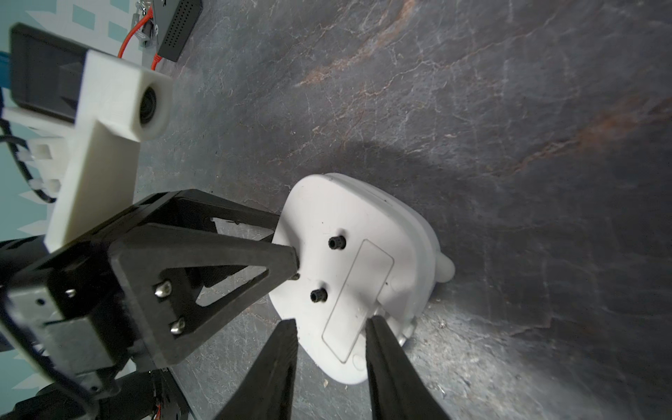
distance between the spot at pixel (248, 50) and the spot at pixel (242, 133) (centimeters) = 8
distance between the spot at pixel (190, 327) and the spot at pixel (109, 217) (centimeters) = 7
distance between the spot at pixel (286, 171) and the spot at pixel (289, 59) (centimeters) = 9
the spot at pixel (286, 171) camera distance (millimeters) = 203
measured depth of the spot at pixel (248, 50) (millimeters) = 243
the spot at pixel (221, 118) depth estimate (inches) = 11
